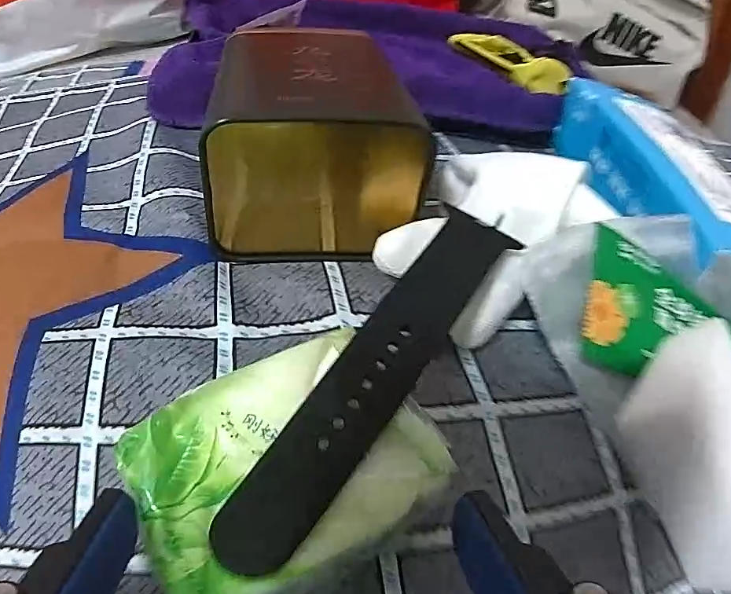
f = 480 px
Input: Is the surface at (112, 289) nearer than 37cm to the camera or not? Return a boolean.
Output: true
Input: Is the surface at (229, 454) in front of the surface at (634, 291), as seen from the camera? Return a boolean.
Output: true
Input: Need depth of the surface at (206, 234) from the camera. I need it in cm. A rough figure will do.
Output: The camera is 19cm from the surface at (206, 234).
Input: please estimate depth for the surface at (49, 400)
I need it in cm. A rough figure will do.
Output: Depth: 13cm.
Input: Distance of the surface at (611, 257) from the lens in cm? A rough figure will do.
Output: About 15cm from the camera.
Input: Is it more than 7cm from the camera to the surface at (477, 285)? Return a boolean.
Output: true
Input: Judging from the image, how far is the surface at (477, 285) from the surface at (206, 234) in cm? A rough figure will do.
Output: Roughly 11cm.
